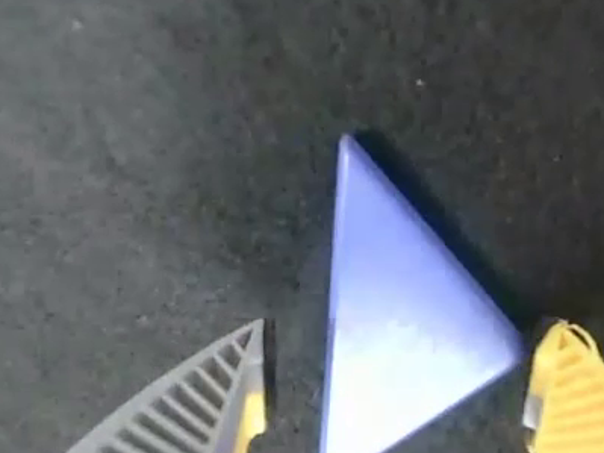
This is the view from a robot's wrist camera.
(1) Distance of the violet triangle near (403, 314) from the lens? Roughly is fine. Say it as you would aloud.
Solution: one hundred fourteen millimetres
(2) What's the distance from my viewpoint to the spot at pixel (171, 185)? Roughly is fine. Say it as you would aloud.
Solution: one hundred twenty millimetres
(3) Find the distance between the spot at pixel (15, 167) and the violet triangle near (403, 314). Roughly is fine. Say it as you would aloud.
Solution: seventy-three millimetres
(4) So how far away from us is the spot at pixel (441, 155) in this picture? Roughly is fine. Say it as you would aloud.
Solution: one hundred nine millimetres
